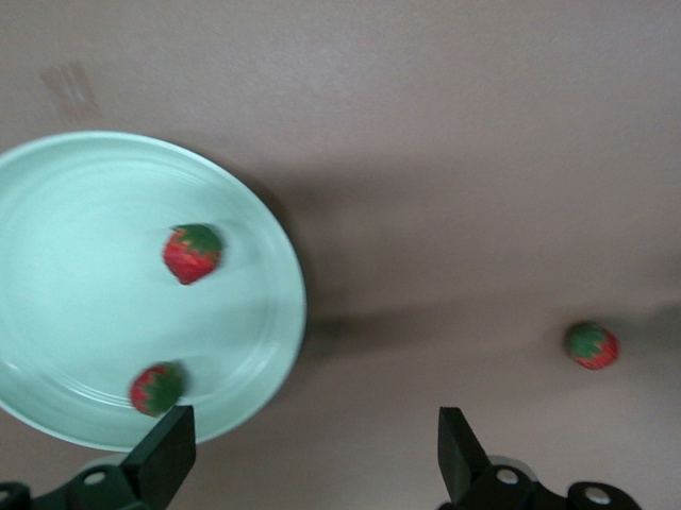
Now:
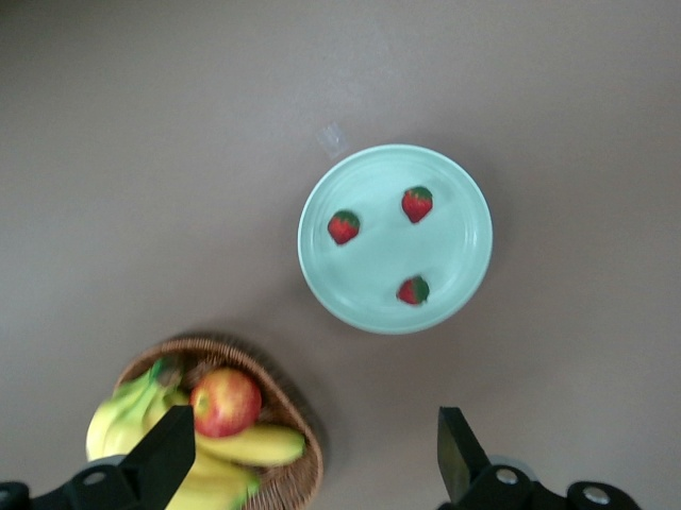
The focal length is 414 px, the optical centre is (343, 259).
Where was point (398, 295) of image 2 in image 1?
[130, 388]
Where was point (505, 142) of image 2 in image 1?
[364, 203]
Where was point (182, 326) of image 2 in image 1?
out of view
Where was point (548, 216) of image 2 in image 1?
[395, 328]
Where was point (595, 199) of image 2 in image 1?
[462, 323]
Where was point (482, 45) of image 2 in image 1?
[370, 38]
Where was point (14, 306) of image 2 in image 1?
out of view
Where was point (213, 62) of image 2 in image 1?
out of view
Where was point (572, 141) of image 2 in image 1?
[457, 235]
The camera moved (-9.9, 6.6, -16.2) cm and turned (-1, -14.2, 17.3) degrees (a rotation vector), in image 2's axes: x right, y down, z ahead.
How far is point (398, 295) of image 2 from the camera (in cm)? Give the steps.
In image 1: (130, 388)
Lens distortion: small
Corrected for the turn = (130, 388) rotated by (1, 14.2, -17.3) degrees = (288, 409)
Shift in y = 409 - 295 = 114 px
Pixels from centre = 409 - 259 = 150 px
Depth = (focal length * move down - pixels from centre * move ahead) / shift = (414 * 6.6 - 150 * (-16.2)) / 114 = (2732.4 - (-2430)) / 114 = 5162.4 / 114 = 45.3 cm
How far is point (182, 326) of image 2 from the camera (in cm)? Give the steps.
In image 1: out of view, so can't triangulate
Depth by eye: about 47.8 cm
